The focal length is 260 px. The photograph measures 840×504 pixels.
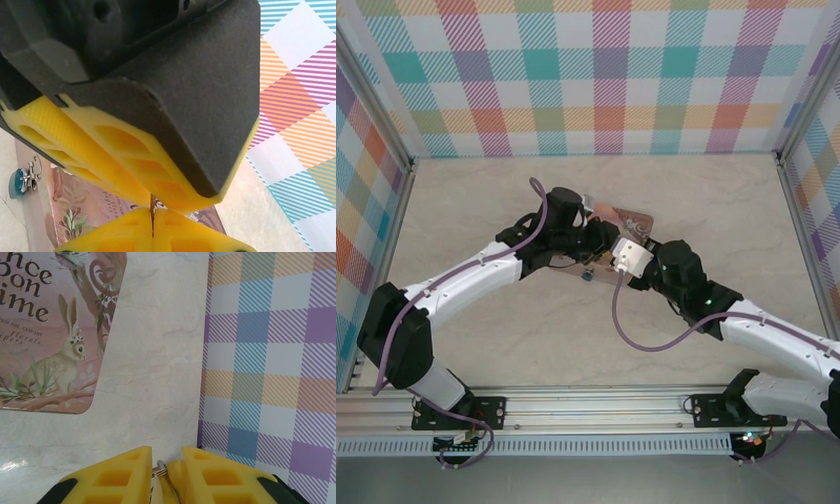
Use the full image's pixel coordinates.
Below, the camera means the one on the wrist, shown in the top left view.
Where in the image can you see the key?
(152, 202)

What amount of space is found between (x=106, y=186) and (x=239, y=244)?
0.05 m

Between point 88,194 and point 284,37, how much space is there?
46.2 centimetres

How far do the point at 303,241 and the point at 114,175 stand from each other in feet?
1.88

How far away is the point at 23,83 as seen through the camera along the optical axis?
2.44 inches

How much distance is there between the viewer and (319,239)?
542mm

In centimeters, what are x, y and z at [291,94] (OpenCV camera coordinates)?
(23.6, -5.9, 51.3)

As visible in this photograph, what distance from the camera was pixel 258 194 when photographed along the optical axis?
52.2 centimetres

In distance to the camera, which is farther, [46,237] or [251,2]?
[46,237]

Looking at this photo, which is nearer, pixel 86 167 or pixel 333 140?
pixel 86 167

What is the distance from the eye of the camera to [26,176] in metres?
0.21

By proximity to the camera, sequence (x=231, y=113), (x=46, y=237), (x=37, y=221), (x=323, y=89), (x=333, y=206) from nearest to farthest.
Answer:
(x=231, y=113) < (x=46, y=237) < (x=37, y=221) < (x=323, y=89) < (x=333, y=206)

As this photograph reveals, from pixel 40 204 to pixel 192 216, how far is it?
0.482 ft

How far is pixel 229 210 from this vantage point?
1.453 feet

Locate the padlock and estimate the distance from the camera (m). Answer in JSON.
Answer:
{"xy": [17, 183], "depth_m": 0.219}

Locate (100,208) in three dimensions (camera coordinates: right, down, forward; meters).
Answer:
(-0.056, 0.068, 0.209)

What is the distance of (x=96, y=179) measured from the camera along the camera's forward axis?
8.9 centimetres

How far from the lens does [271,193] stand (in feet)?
1.89

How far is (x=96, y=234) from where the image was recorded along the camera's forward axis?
0.233 feet
